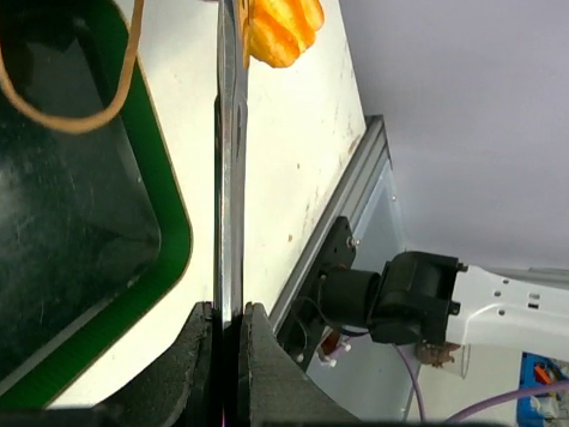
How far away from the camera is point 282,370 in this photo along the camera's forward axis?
0.091 metres

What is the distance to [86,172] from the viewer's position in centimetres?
26.1

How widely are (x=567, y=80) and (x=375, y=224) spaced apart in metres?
0.296

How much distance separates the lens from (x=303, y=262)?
50.5cm

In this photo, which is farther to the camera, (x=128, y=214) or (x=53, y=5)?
(x=128, y=214)

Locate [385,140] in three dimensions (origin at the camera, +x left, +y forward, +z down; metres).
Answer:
(-0.152, 0.719, -0.109)

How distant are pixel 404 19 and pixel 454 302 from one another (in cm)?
36.0

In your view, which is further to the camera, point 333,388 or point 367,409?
point 367,409

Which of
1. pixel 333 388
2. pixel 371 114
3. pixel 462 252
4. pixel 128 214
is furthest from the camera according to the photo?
pixel 462 252

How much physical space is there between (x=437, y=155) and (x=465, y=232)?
0.504ft

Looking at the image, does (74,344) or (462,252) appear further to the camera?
(462,252)

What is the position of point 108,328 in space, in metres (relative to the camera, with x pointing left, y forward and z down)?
(0.102, 0.264, 0.066)

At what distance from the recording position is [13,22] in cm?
22.1

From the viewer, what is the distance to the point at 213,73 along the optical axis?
36.1cm

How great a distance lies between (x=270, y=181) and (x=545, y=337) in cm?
27.7

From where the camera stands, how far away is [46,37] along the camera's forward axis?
0.236 metres

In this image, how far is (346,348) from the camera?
0.598m

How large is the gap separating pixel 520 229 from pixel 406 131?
0.235 meters

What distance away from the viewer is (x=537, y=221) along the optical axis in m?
0.704

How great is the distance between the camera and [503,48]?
0.567 m

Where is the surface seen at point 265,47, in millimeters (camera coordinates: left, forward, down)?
(8, 186, -66)

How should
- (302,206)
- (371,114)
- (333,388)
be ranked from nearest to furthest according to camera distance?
(302,206)
(333,388)
(371,114)

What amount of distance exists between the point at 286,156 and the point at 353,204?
179 mm
